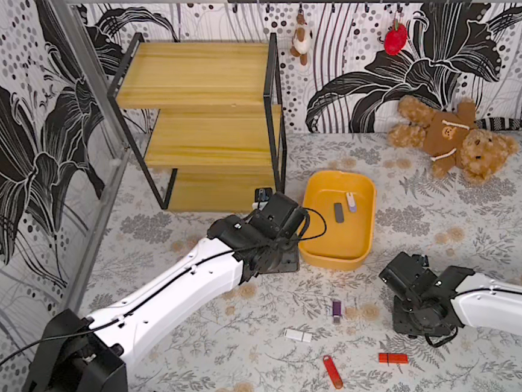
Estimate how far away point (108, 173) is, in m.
1.216
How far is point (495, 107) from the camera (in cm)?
121.6
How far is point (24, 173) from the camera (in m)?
0.849
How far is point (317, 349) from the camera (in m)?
0.866
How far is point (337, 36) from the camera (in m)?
1.049
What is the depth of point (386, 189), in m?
1.119
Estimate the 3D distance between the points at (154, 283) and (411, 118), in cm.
85.0
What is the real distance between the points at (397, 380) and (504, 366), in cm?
21.0
